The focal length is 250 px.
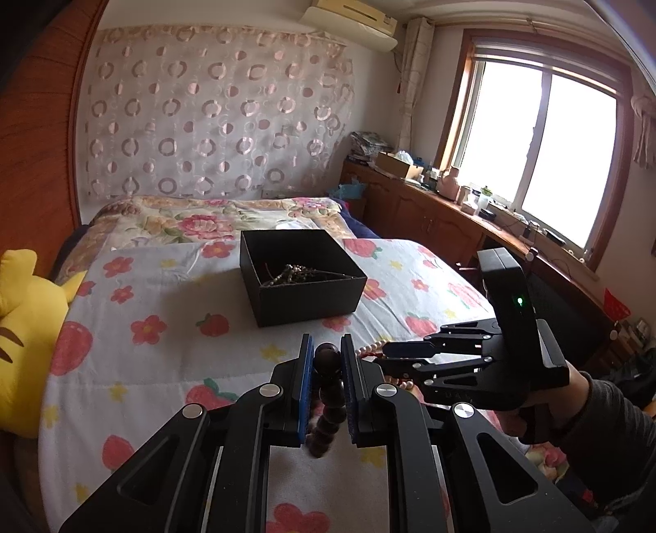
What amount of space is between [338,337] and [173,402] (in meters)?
0.188

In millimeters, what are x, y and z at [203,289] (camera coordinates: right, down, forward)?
(-158, 13, 295)

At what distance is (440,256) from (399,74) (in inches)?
76.92

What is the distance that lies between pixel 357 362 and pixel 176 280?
0.962ft

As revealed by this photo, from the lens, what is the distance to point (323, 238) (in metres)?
0.372

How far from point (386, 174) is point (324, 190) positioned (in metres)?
0.676

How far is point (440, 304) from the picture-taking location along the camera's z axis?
385 millimetres

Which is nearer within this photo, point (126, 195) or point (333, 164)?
point (126, 195)

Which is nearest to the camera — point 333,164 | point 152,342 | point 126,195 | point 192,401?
point 192,401

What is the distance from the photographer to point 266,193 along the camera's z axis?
6.891 feet

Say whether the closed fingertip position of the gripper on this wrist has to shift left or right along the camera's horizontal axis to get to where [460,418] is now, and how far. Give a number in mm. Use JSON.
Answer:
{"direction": "right", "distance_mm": 40}

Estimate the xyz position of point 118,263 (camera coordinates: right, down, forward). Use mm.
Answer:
(-322, -23, 289)

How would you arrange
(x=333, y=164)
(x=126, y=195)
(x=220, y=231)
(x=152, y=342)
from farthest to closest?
(x=333, y=164)
(x=126, y=195)
(x=220, y=231)
(x=152, y=342)

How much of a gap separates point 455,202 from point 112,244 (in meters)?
1.993

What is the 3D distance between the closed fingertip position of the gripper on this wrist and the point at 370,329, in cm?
18.4

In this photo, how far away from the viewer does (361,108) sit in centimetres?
197.0

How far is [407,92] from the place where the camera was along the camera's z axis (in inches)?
66.94

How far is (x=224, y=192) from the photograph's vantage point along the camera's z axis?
191.0cm

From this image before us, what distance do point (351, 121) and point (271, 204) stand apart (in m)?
1.341

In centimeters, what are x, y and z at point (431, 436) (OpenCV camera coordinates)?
(3.2, 4.9, 6.3)

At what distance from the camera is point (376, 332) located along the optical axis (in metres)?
0.303

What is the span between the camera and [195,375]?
0.197m

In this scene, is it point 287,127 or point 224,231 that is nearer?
point 224,231

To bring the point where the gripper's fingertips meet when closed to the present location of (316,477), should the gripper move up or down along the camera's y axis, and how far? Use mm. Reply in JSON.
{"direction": "down", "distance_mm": 116}

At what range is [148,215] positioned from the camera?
92.2 cm

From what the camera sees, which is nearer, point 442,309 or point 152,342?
point 152,342

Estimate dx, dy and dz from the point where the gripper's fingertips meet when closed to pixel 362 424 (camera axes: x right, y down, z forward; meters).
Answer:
(0.011, 0.010, -0.063)
